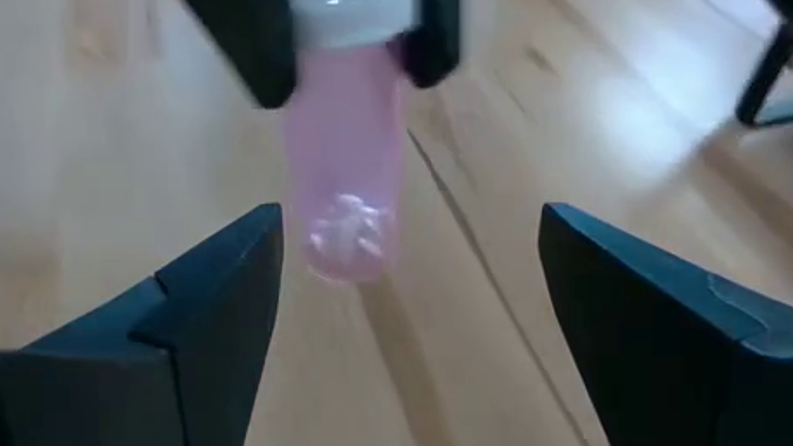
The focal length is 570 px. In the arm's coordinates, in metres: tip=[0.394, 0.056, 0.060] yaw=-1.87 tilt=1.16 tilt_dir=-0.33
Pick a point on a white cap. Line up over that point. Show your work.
White cap: pixel (355, 4)
Where the gripper would land: (393, 388)
Gap right in the picture ≈ -0.018 m
Gap up in the picture ≈ 0.007 m
Picture right, in the arm's axes = (cos(yaw), sin(yaw)) = (cos(-1.87), sin(-1.87)) = (-0.295, -0.956)
Picture up, in the arm's axes = (-sin(yaw), cos(yaw)) = (0.956, -0.295)
Move = gap right × picture right + gap up × picture up = -0.018 × (-0.295, -0.956) + 0.007 × (0.956, -0.295) = (0.012, 0.015) m
New position = tip + move = (0.394, 0.056) + (0.012, 0.015) = (0.406, 0.071) m
Distance to move = √(0.012² + 0.015²) = 0.019 m
Already lined up (within 0.02 m)? 0.019 < 0.02, so yes
